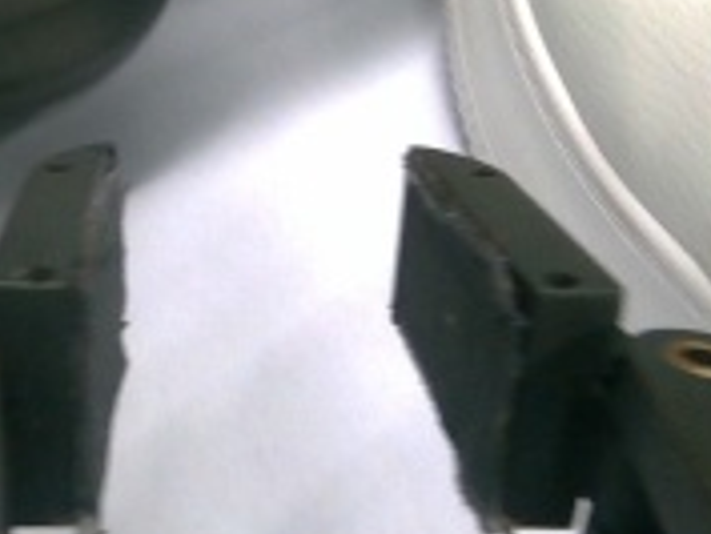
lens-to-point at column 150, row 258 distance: 16.0 cm
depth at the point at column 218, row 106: 18.5 cm
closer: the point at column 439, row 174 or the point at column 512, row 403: the point at column 512, row 403
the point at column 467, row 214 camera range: 9.8 cm
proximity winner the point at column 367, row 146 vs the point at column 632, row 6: the point at column 632, row 6
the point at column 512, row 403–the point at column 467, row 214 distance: 2.3 cm
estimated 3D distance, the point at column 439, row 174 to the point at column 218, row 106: 9.0 cm
